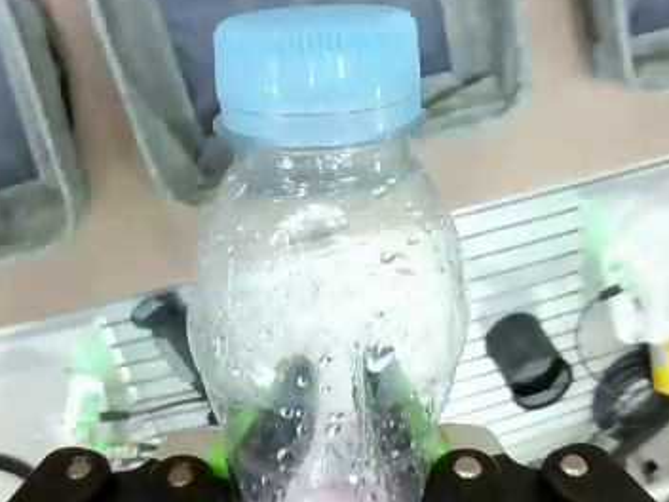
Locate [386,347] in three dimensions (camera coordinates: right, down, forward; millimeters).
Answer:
(8, 15, 105)

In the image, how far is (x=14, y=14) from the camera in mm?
414

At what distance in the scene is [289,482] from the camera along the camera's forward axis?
4.36 inches

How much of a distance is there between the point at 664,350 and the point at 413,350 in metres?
0.88

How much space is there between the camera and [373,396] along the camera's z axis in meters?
0.11

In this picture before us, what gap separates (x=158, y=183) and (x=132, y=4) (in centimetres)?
13.8

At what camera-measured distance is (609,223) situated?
81.1 cm

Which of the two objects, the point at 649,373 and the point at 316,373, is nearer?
the point at 316,373

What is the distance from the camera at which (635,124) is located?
1.974 ft

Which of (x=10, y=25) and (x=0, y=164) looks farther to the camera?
(x=0, y=164)

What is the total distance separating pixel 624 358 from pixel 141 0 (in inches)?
31.11

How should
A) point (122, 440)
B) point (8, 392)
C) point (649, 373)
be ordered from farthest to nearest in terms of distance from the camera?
point (649, 373) > point (122, 440) > point (8, 392)

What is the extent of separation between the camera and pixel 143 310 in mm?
754

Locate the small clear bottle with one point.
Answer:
(329,297)

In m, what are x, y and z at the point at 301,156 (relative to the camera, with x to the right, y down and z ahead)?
(-0.005, -0.014, 0.101)

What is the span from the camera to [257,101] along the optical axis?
0.10m

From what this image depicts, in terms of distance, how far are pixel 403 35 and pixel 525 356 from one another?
779 millimetres

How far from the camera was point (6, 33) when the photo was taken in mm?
468
